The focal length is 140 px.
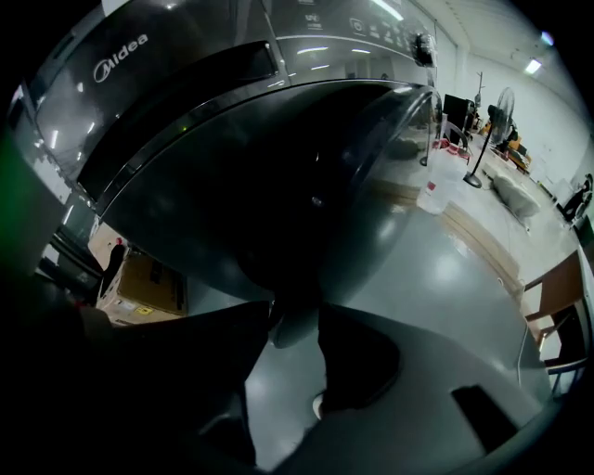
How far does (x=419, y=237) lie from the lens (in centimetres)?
69.0

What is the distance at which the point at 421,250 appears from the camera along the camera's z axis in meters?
0.639

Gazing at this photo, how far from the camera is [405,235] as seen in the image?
71.4cm

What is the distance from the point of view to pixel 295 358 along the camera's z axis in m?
0.505

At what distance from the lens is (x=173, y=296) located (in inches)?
26.57

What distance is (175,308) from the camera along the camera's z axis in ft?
2.100

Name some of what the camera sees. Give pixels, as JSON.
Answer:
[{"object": "washing machine", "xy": [187, 56]}]

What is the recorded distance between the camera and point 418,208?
2.730 ft

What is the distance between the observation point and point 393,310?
0.535 meters
